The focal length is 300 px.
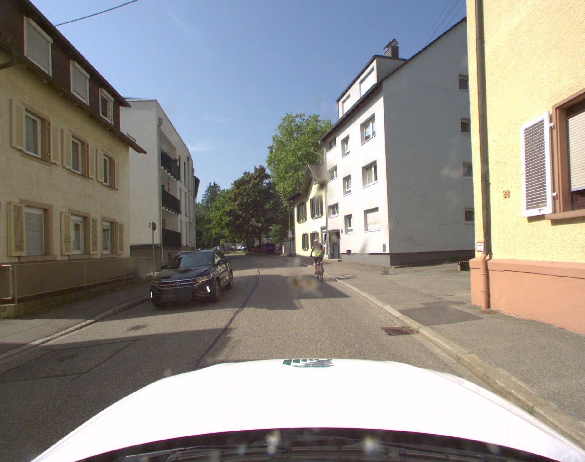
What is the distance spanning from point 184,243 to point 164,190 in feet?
16.9

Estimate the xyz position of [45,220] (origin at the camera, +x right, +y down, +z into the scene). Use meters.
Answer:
(-7.78, -0.30, 9.91)

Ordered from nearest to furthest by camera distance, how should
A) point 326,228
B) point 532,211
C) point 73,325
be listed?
point 532,211
point 73,325
point 326,228

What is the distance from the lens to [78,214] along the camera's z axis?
37.6ft

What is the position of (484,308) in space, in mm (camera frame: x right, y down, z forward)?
(3829, 1518, 5805)

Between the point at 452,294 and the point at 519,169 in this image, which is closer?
the point at 519,169

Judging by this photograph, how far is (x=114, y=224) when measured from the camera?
14038 mm

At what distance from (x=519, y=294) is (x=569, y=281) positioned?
1036 mm

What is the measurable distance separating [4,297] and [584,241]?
11.4 metres

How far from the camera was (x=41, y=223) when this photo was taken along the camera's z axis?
9860mm

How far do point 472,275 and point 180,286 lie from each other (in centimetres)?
744

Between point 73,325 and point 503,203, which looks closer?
point 503,203

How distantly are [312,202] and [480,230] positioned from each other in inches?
910

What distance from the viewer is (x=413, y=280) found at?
11560 millimetres

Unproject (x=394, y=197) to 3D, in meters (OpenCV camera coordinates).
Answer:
(5.86, -1.84, 17.09)

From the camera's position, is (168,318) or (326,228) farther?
(326,228)

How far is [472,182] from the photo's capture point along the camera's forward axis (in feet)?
21.2

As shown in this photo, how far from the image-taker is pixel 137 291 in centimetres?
1154

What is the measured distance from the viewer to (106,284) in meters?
11.3

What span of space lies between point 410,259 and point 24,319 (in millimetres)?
16536

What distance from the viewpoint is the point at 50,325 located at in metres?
6.82

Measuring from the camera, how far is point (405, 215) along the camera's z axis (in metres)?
17.2

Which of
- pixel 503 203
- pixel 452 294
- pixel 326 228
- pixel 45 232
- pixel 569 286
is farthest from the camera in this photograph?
pixel 326 228
